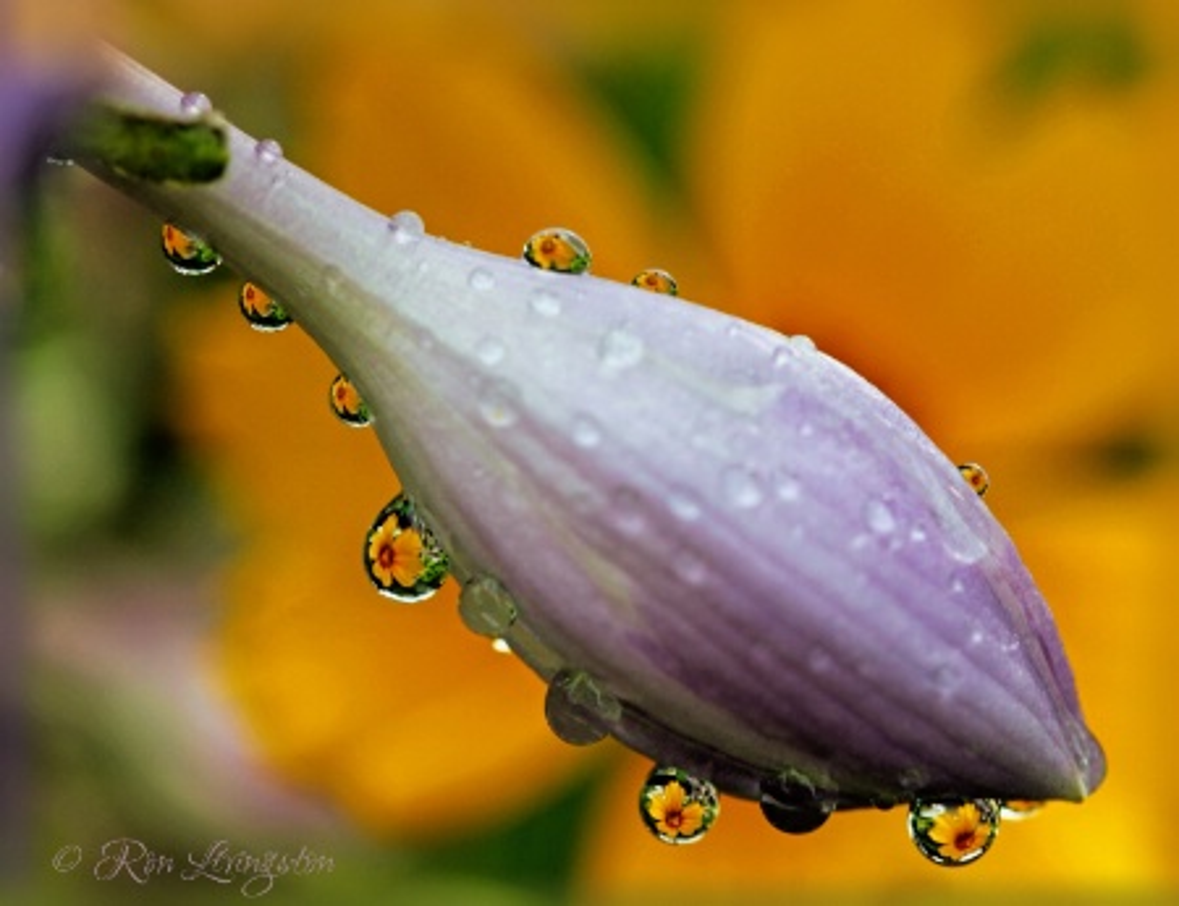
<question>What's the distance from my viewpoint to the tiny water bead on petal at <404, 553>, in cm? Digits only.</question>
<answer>10</answer>
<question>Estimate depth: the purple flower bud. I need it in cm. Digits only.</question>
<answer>10</answer>
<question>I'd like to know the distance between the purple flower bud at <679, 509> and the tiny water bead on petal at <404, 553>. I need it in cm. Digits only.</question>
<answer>1</answer>
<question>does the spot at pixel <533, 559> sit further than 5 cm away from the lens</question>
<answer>yes</answer>
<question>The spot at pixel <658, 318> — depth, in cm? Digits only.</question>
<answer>10</answer>
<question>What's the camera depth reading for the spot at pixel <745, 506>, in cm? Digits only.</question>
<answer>10</answer>
